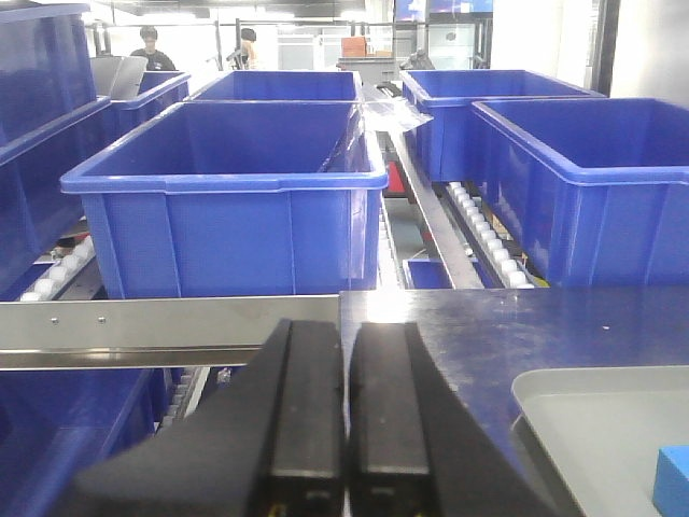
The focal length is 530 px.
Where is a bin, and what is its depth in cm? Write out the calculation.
Location: (221, 198)
Opposite edges: (83, 201), (380, 195)
Span in the image = √((380 - 83)² + (201 - 195)²) = 297 px
Physical span ≈ 31.5 cm
Distance = focal length × physical span / span in the image = 530 × 31.5 / 297 = 56.2 cm
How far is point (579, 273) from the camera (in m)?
0.605
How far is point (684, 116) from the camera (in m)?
0.856
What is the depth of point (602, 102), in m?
0.944
